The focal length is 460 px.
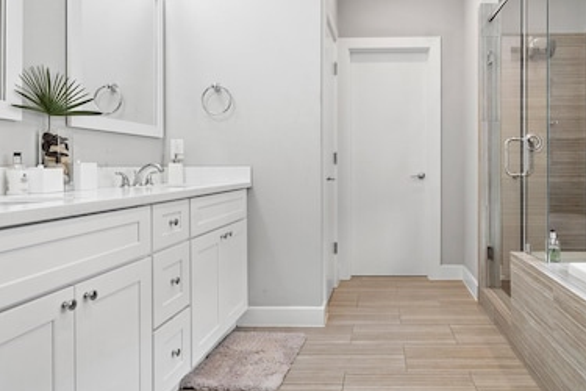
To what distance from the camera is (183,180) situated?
2.80 meters

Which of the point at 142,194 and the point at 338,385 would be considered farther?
the point at 338,385

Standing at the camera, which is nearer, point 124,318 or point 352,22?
point 124,318

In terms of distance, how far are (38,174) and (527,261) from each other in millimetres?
1998

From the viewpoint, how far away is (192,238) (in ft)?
6.70

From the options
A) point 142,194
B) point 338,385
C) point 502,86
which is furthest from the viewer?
point 502,86

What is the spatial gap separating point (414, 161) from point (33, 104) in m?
2.76

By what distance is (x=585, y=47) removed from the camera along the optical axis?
1.88 m

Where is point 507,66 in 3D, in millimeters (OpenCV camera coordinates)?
(1272, -767, 2499)

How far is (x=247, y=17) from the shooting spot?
2.74 m

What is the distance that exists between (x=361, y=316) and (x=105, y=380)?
5.81 ft

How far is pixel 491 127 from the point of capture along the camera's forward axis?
2862 millimetres

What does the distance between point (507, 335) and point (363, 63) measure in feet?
7.92

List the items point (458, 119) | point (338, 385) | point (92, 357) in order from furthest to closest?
point (458, 119) > point (338, 385) > point (92, 357)

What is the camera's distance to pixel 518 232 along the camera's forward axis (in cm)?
238

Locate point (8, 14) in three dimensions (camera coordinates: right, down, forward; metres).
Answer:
(-0.96, -0.64, 1.74)

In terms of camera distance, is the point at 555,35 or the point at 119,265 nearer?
the point at 119,265

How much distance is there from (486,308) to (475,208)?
0.72 meters

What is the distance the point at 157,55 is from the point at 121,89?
0.44 metres

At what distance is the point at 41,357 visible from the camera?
1.21 meters

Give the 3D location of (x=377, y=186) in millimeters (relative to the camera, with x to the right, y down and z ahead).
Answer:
(735, -78, 3866)

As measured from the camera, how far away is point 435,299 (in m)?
3.19

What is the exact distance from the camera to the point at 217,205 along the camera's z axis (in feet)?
7.60
